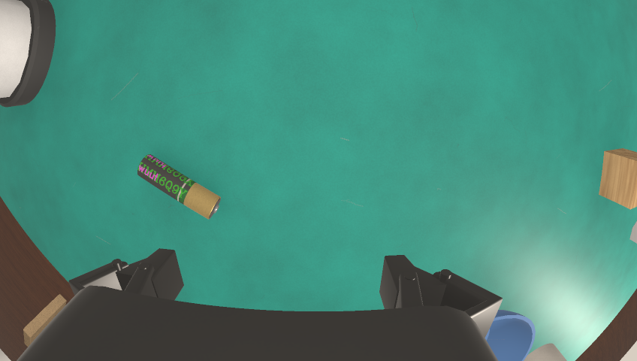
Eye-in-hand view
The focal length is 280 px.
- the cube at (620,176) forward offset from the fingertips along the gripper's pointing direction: 1 inch
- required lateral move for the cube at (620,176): right
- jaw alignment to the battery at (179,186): left: 2 inches, up: 1 inch
